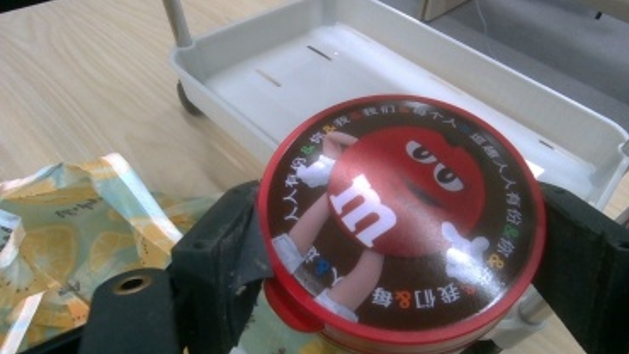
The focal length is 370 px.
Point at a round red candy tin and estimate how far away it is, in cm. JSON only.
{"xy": [403, 220], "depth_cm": 7.9}
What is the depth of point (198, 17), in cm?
46.0
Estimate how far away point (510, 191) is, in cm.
8.4
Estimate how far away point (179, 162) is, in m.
0.315
